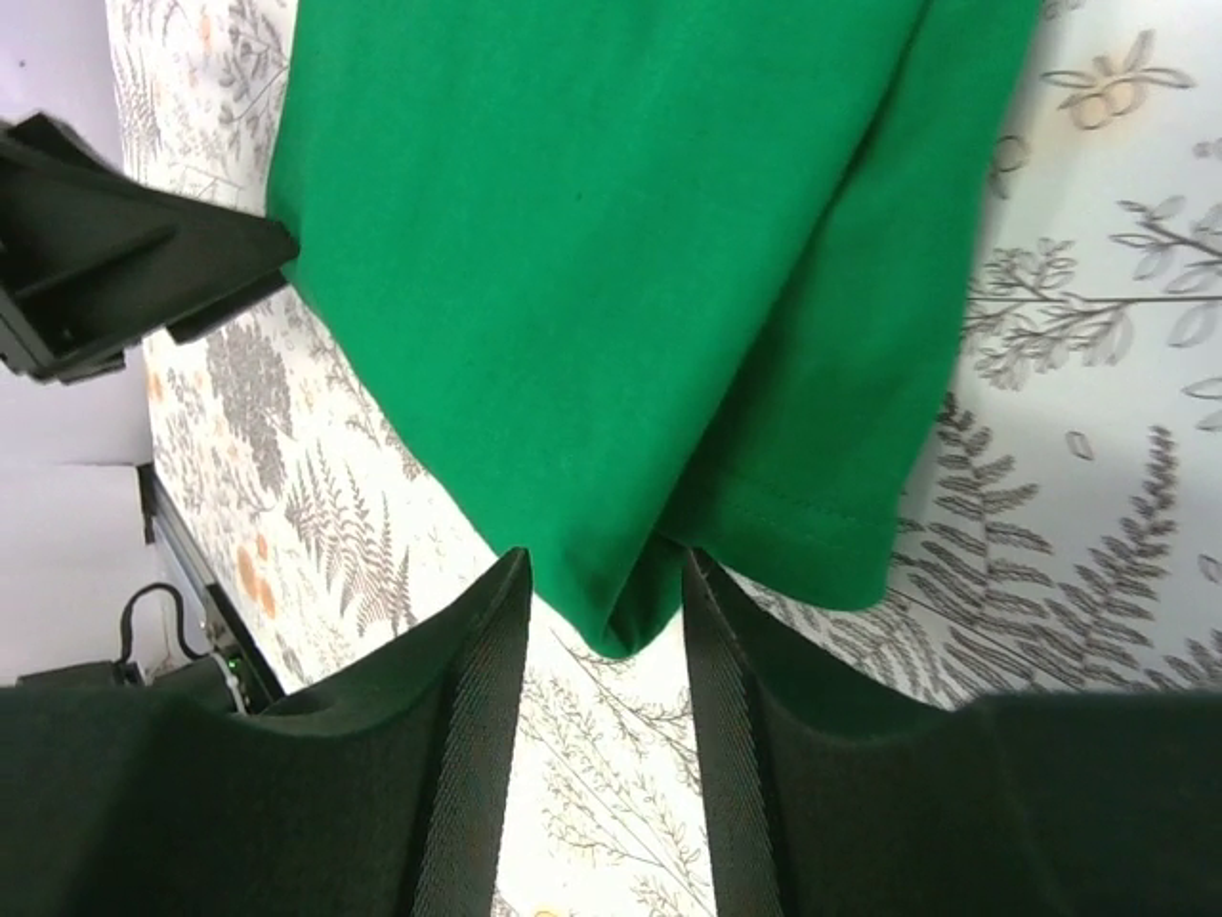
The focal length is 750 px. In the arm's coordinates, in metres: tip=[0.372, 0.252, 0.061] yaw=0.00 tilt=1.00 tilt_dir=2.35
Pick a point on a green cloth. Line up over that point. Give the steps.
Green cloth: at (634, 258)
Spot straight below the gripper: (630, 555)
Gap right in the image ≈ -0.005 m
Gap up in the image ≈ 0.059 m
Image right, in the arm's axes = (cos(yaw), sin(yaw)) = (cos(0.00), sin(0.00)) = (1.000, 0.000)
Image up, in the arm's axes = (-sin(yaw), cos(yaw)) = (0.000, 1.000)
Move = gap right · image right + gap up · image up = -0.005 · (1.000, 0.000) + 0.059 · (0.000, 1.000) = (-0.005, 0.059) m
New position = tip + move = (0.372, 0.252) + (-0.005, 0.059) = (0.367, 0.311) m
Length of the move = √((-0.005)² + 0.059²) = 0.059 m
Lined up to begin with (within 0.02 m)? 0.059 ≥ 0.02, so no
